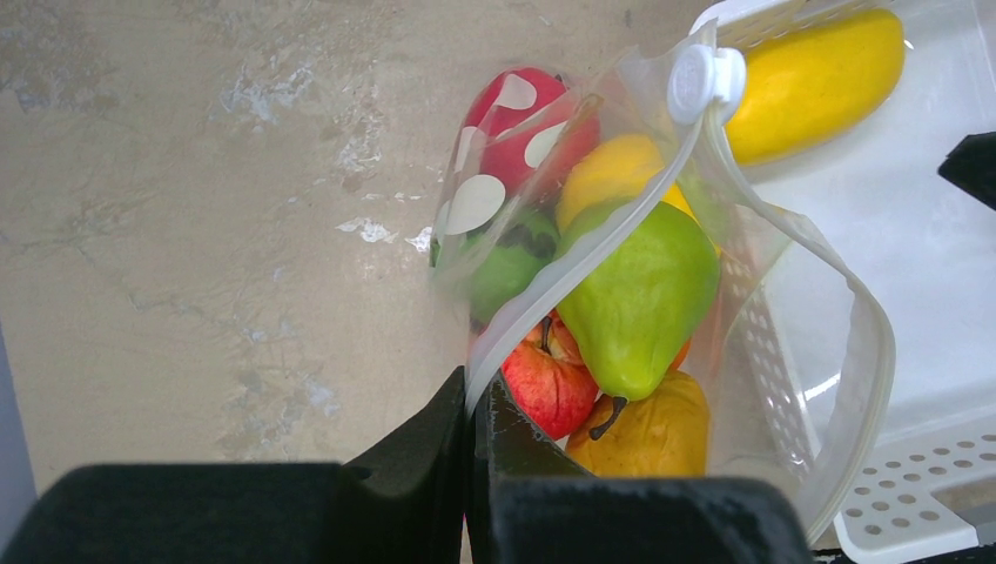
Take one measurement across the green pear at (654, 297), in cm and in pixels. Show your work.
Actual span ≈ 7.5 cm
Edge pixels: (588, 365), (710, 242)
Span in pixels = sqrt((710 - 588)^2 + (365 - 242)^2) = 173 px
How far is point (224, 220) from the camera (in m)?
0.35
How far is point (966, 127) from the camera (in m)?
0.31
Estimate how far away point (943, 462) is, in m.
0.30
